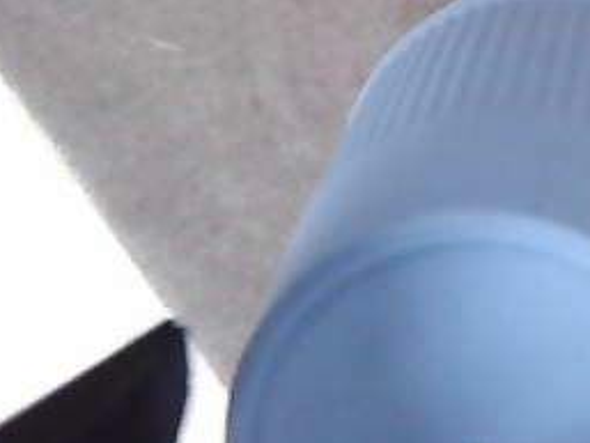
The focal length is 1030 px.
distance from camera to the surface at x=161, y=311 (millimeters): 290
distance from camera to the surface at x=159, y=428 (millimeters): 120
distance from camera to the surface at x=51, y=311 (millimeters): 300
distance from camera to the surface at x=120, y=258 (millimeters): 289
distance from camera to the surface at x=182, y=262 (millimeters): 283
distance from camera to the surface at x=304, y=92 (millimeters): 259
